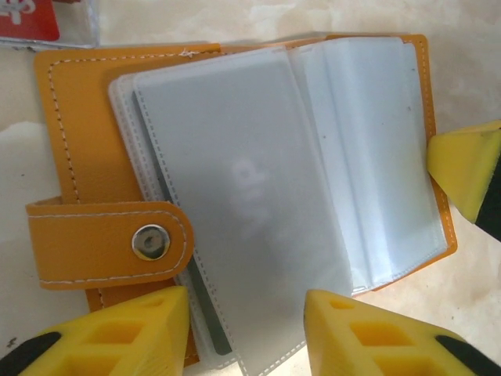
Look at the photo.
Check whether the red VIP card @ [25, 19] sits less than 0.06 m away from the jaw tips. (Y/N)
N.
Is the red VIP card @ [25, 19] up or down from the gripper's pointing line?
Up.
